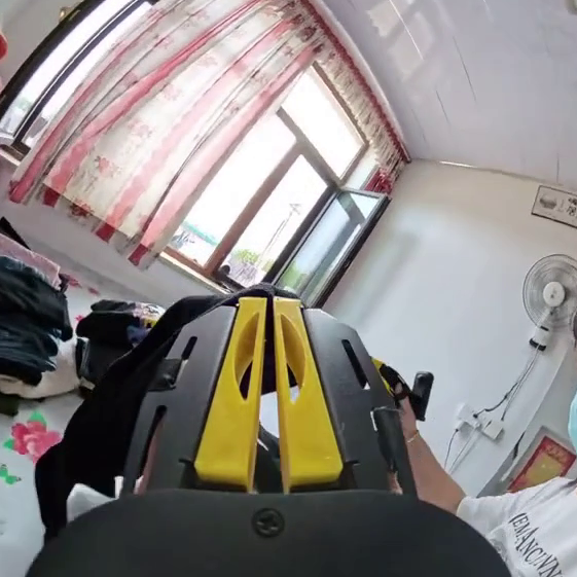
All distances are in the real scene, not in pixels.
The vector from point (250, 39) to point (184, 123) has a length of 87.5 cm.
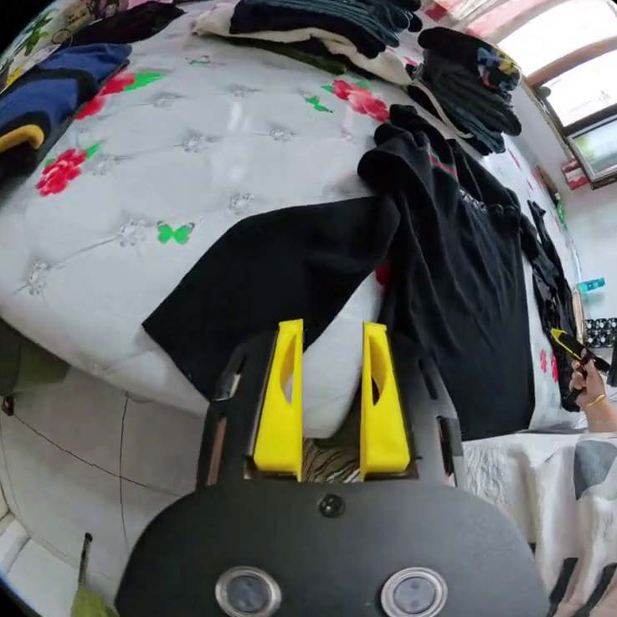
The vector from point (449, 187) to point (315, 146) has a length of 22.9 cm.
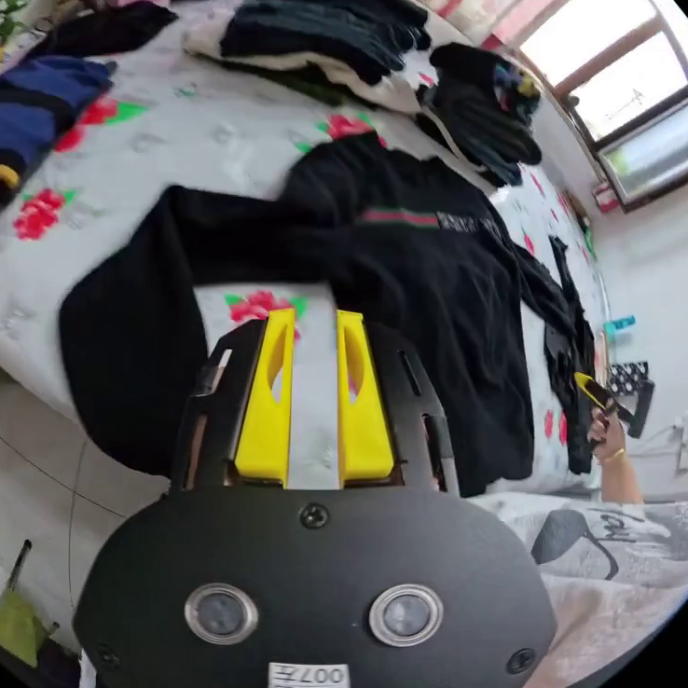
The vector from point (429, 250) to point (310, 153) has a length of 24.4 cm.
